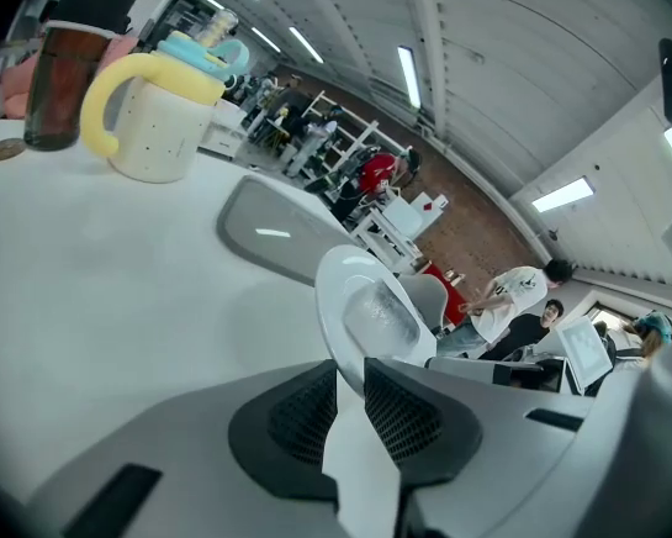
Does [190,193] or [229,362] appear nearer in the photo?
[229,362]

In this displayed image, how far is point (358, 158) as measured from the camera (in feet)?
5.474

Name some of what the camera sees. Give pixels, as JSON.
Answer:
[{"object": "plate", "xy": [353, 284]}, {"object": "dark cup", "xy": [67, 64]}]

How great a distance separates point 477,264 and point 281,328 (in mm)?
3387

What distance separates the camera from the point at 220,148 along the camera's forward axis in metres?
2.108

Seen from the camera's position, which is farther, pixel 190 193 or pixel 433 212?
pixel 433 212

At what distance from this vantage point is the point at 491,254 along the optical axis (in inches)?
97.86

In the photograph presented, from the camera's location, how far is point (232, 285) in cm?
16.3

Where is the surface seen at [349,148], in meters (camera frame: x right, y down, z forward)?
(0.209, -2.150, 2.986)

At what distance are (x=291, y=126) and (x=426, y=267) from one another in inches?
143.26

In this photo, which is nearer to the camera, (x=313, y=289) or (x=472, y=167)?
(x=313, y=289)

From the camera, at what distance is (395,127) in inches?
113.29

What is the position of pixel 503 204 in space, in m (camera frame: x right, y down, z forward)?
(2.615, -1.015, 2.187)

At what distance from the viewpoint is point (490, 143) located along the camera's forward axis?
179.1 cm

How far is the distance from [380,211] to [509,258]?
262.1 centimetres

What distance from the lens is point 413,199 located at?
2.885 meters

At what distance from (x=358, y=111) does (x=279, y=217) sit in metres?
4.185

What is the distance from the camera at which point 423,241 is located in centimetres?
290.0
